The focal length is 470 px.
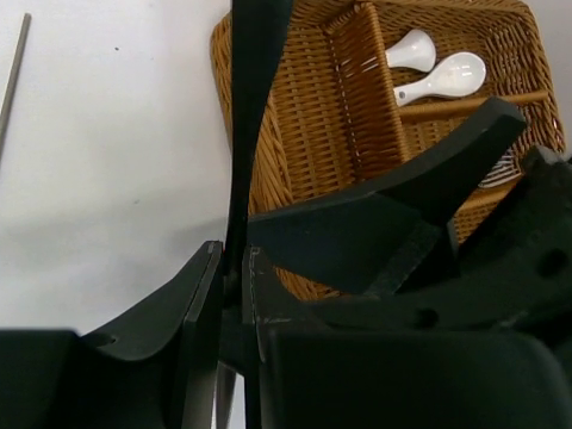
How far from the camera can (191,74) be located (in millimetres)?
319

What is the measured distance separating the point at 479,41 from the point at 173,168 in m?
0.402

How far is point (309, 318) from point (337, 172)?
0.306 m

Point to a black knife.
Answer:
(261, 32)

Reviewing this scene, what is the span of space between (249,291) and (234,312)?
0.047 metres

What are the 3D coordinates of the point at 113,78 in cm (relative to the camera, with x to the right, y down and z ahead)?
(-10.9, -8.6, 28.5)

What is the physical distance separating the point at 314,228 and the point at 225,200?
0.147 meters

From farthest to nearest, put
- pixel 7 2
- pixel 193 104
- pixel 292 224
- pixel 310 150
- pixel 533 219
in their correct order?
pixel 310 150
pixel 193 104
pixel 7 2
pixel 292 224
pixel 533 219

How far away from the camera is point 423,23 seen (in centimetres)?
45.1

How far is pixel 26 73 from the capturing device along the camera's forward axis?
0.253m

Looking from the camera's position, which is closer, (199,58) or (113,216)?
(113,216)

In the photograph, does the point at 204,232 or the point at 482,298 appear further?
the point at 204,232

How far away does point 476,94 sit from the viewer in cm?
52.0

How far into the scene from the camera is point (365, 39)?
36.1 centimetres

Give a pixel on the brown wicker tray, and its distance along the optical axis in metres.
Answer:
(314, 126), 0.377 metres

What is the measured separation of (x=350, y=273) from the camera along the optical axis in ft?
0.666

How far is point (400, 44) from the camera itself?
433 mm

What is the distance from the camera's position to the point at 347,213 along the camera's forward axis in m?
0.186

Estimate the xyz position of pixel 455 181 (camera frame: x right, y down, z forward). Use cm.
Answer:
(6.2, -1.2, 17.5)
